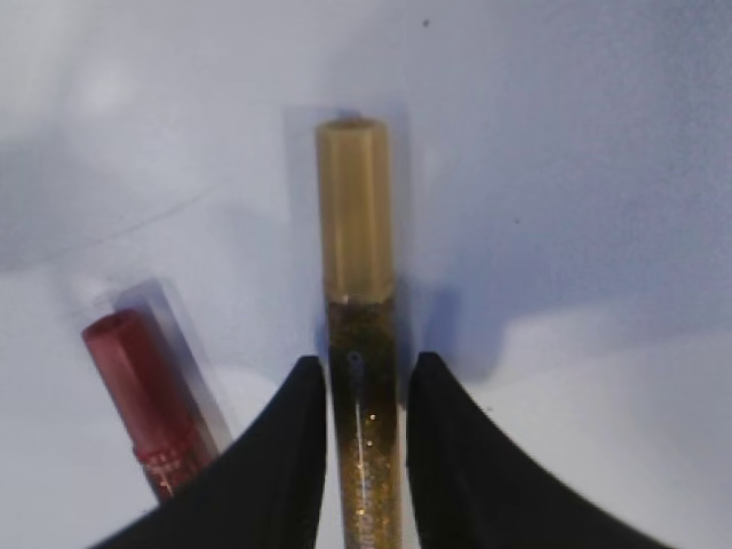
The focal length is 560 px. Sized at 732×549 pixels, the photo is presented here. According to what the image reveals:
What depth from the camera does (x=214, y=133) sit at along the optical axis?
105 mm

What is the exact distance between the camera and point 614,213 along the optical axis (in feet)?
0.34

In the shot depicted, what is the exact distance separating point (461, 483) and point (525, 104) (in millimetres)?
63

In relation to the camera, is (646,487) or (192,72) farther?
(646,487)

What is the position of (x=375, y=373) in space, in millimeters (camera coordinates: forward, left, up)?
(109, -1, -23)

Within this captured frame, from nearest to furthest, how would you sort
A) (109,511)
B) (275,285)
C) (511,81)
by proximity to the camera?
1. (511,81)
2. (275,285)
3. (109,511)

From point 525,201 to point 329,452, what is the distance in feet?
0.24

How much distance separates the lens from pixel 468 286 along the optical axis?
11.3 centimetres

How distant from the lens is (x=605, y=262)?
10.8 cm

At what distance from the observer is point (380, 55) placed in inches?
3.79

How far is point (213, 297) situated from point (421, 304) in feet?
0.14

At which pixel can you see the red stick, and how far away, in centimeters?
[143,390], 11.9 centimeters

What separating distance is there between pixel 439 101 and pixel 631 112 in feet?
0.11

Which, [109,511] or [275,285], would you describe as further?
[109,511]

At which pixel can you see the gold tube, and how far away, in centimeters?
(357, 229), 9.8 centimeters

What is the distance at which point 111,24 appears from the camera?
0.322 feet

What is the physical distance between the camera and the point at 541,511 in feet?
0.21

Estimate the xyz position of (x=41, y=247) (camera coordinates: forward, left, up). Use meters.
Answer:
(0.118, 0.068, 0.001)

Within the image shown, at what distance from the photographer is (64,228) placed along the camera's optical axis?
0.380 ft
